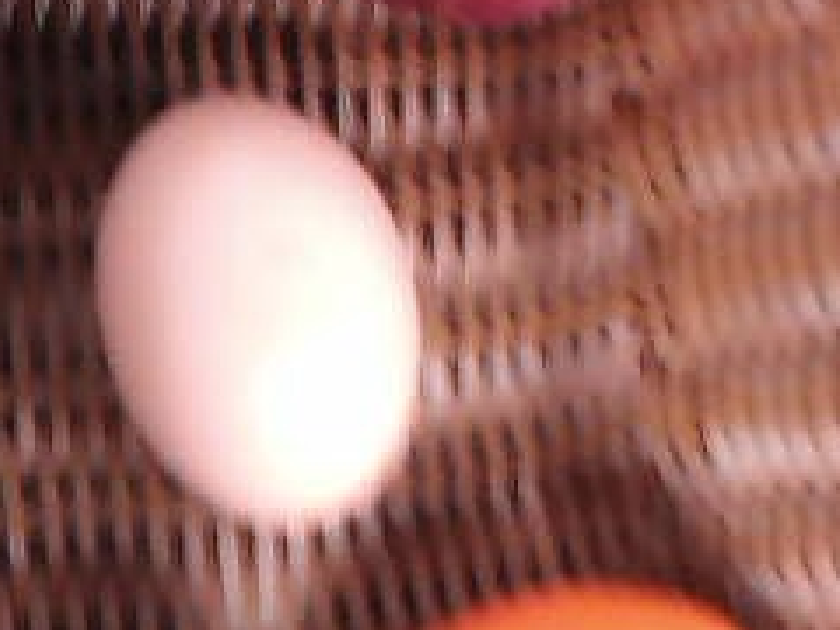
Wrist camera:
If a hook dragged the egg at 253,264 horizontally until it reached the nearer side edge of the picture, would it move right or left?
left
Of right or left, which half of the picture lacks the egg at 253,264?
right
